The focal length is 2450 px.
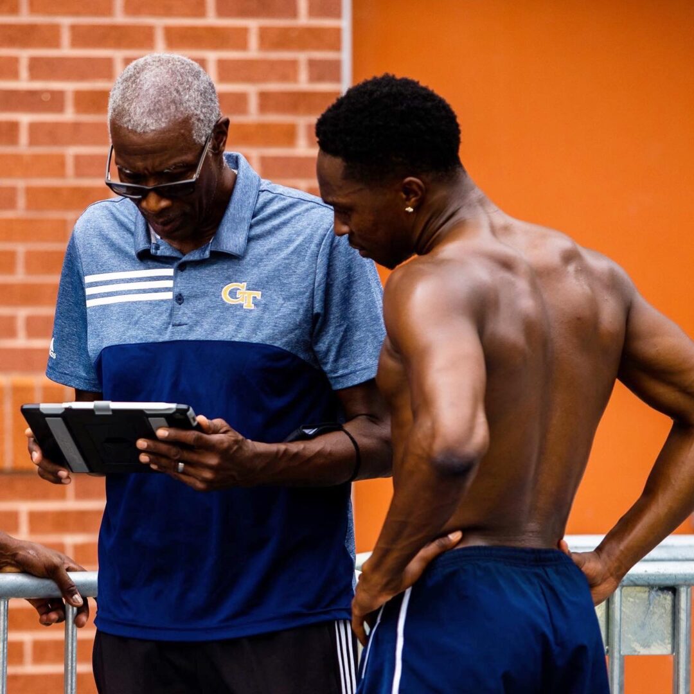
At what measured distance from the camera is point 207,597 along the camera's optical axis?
5703 millimetres

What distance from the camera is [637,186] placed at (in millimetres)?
9812

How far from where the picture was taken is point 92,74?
29.0 feet

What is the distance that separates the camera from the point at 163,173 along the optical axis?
5.71 metres

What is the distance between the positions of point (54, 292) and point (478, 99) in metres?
1.90

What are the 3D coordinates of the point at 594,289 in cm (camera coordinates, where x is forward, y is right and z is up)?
(518, 52, 12)

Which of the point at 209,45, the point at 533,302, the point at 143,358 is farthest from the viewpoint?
the point at 209,45

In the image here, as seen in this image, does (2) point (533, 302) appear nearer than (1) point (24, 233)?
Yes

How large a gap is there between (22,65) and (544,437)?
168 inches

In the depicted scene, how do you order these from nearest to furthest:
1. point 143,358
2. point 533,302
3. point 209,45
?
1. point 533,302
2. point 143,358
3. point 209,45

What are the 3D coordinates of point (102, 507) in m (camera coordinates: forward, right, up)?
(8.93, -0.89, -0.58)

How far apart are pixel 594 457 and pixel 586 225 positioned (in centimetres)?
94

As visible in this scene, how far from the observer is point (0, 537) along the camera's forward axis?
6254 millimetres

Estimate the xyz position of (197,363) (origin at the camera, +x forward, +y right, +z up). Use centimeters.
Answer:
(577, -35, -4)

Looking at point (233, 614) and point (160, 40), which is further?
point (160, 40)

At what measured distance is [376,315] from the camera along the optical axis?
5.91m

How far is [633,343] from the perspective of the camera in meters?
5.44

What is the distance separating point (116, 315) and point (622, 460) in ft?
14.1

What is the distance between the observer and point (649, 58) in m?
9.75

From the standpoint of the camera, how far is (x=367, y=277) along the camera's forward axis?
19.5ft

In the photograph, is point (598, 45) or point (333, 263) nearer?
point (333, 263)

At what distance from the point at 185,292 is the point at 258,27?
309cm

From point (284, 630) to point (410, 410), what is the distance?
959 mm
